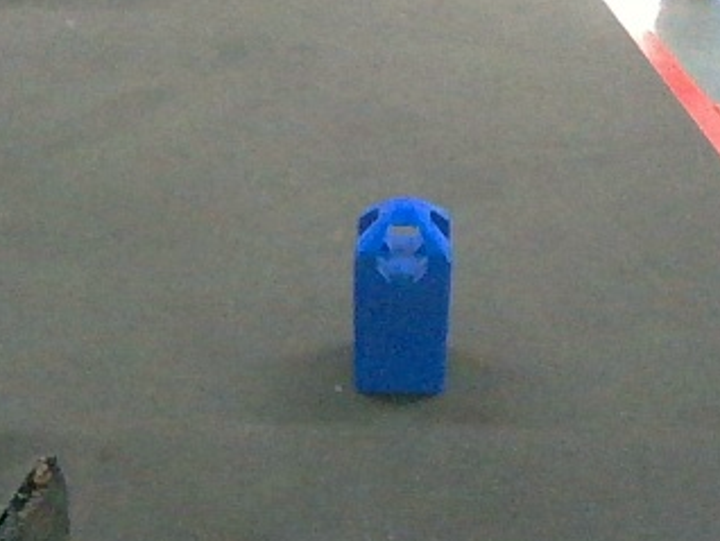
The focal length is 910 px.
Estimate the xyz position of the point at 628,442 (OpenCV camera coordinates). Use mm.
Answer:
(128, 82, 428)

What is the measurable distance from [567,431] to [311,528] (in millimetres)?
137

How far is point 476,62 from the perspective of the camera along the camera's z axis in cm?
95.6

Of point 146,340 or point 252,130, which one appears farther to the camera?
point 252,130

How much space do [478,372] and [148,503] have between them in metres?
0.182

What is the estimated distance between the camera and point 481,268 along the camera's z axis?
0.575m

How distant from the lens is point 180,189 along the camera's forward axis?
2.207 feet

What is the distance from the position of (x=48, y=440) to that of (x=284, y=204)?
0.277 m

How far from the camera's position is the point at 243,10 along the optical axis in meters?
1.125

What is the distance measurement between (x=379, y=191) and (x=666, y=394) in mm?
283

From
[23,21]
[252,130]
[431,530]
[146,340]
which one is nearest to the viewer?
[431,530]

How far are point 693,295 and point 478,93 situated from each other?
38.2 centimetres

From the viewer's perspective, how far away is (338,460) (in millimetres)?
415

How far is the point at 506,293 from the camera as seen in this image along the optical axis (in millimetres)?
546

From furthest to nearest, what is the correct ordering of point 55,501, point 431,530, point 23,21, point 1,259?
point 23,21, point 1,259, point 431,530, point 55,501

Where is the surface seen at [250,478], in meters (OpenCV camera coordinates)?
(-0.049, 0.094, 0.404)

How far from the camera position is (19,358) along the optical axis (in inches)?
18.93

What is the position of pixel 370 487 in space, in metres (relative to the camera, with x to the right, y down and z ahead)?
(0.005, 0.096, 0.399)

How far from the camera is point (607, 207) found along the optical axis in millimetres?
660

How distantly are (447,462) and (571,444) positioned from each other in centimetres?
6.2

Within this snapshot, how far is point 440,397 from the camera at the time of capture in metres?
0.456

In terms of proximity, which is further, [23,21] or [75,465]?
[23,21]

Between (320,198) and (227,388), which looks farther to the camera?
(320,198)
